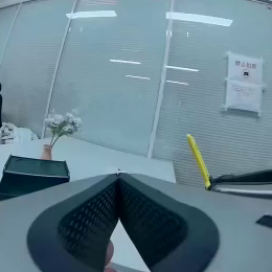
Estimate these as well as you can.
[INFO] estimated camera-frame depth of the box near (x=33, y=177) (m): 0.520
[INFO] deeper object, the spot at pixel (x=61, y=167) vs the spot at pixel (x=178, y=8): spot at pixel (x=178, y=8)
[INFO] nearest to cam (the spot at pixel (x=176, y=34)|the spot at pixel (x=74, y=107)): spot at pixel (x=176, y=34)
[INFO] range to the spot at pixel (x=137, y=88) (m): 1.308
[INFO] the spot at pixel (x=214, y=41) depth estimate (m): 1.143
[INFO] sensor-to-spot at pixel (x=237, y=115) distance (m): 1.206
